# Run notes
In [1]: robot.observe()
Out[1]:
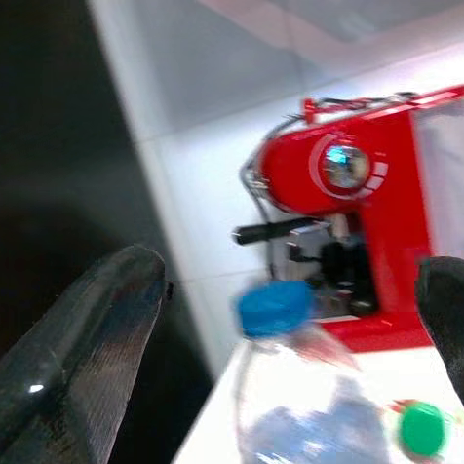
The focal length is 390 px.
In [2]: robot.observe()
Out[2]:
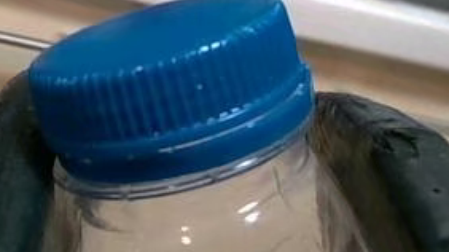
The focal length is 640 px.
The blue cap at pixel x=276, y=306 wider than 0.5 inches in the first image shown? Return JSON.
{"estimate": true}
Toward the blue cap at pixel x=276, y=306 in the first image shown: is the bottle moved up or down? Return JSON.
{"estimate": "up"}
